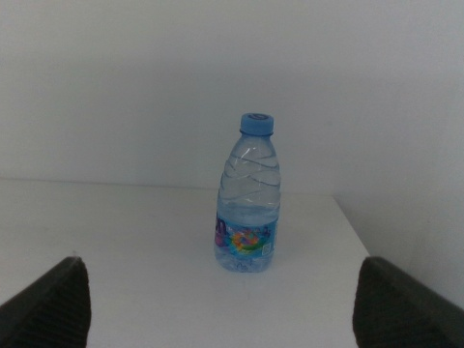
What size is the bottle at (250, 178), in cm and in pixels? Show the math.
Real size: about 16.5 cm
Opposite edges: (243, 270), (255, 113)
Apparent size = sqrt((255 - 243)^2 + (270 - 113)^2) = 157 px
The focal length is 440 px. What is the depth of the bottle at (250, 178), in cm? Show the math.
Depth = focal length * real size / apparent size = 440 * 16.5 / 157 = 46.2 cm
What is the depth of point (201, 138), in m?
0.635
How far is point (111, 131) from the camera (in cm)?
62.9
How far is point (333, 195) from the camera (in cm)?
67.5
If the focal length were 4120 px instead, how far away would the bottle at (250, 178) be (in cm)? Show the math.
Depth = focal length * real size / apparent size = 4120 * 16.5 / 157 = 433.0 cm
